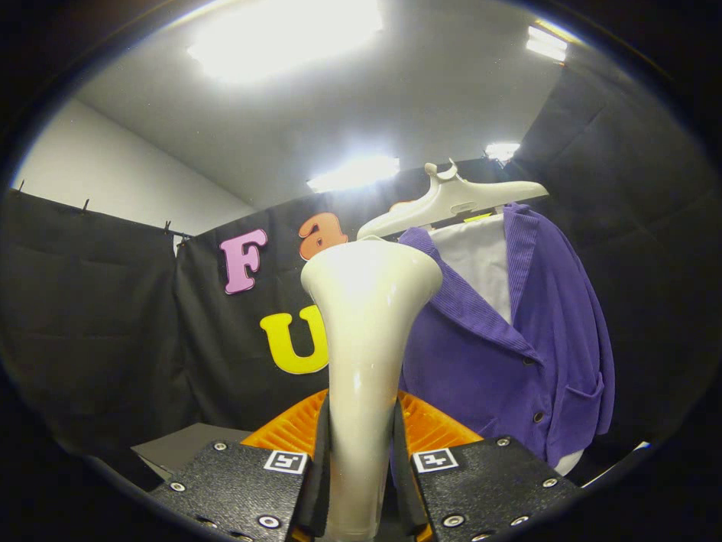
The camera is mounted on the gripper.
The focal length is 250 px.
Which is nearest the camera out of point (x=378, y=287) and point (x=422, y=147)?
Answer:
Point (x=378, y=287)
What distance separates point (x=349, y=128) from the camera?
Answer:
1.88 metres
Find the distance between point (x=441, y=151) and the camera.
Answer:
2.29 metres
What's the distance to point (x=309, y=321) from the camera position?
Answer:
0.91 metres
Which has the larger depth value, point (x=143, y=267) or point (x=299, y=111)?
Answer:
Point (x=299, y=111)
If you measured straight from point (x=441, y=151) to point (x=422, y=147) with a ruler, what would you get?
Answer:
0.23 metres
